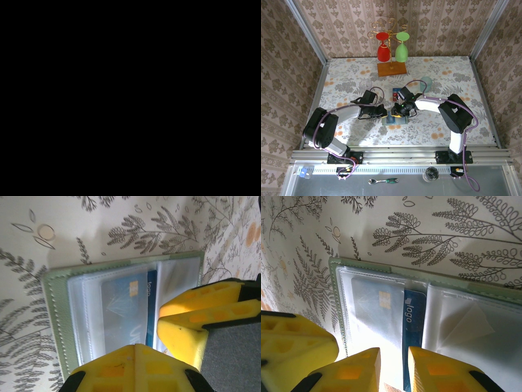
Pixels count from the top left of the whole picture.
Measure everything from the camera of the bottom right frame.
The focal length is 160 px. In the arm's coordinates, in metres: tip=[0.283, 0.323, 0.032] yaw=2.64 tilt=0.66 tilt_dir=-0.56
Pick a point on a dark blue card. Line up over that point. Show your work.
Dark blue card: at (413, 318)
Going straight down, the gripper lands at: (407, 341)
Gap right in the picture ~ 0.003 m
Gap up in the picture ~ 0.019 m
Picture right, in the arm's axes = (cos(yaw), sin(yaw)) = (cos(2.64), sin(2.64)) = (-0.877, 0.481)
Picture up, in the arm's axes = (-sin(yaw), cos(yaw)) = (-0.481, -0.877)
Move = gap right * picture right + gap up * picture up = 0.003 * (-0.877, 0.481) + 0.019 * (-0.481, -0.877) = (-0.012, -0.015) m
Goal = tip + move = (0.283, 0.323) + (-0.012, -0.015) = (0.271, 0.308) m
Distance to move = sqrt((-0.012)**2 + (-0.015)**2) = 0.019 m
Lined up before moving (within 0.02 m)? 0.019 < 0.02, so yes
